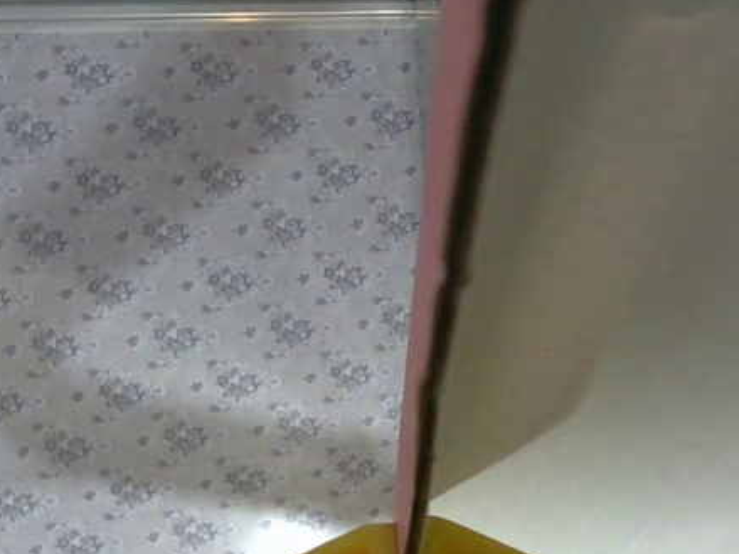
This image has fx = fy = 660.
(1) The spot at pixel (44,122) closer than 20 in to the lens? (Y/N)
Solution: N
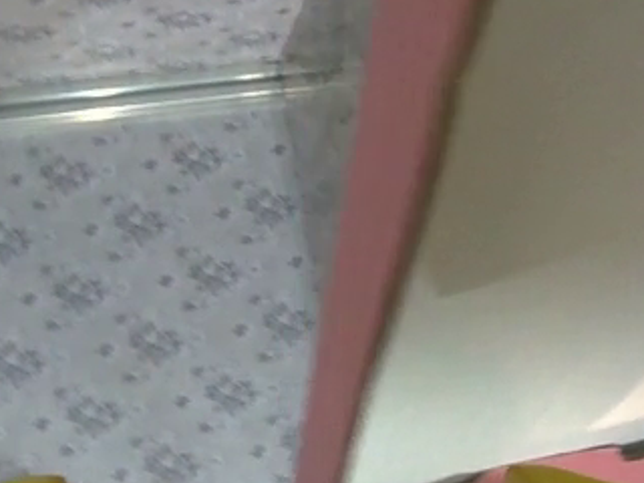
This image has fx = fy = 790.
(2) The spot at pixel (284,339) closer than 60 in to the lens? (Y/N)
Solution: Y
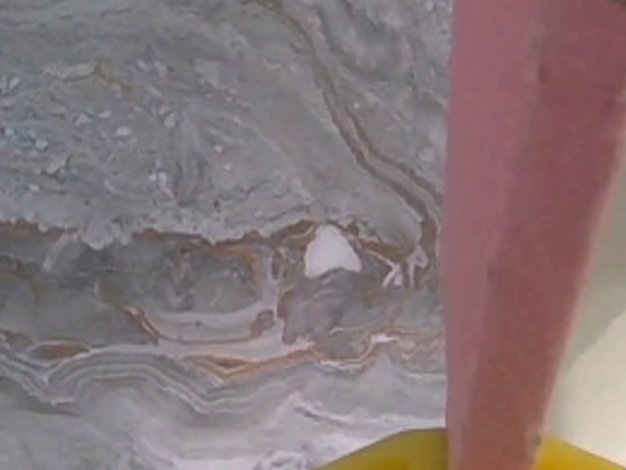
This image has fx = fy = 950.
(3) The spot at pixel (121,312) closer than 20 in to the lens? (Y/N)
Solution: Y
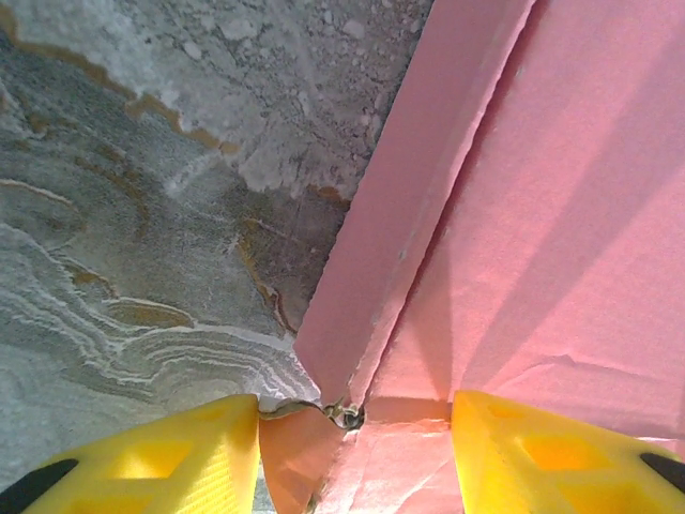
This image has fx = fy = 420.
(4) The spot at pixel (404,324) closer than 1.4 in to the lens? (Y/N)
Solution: N
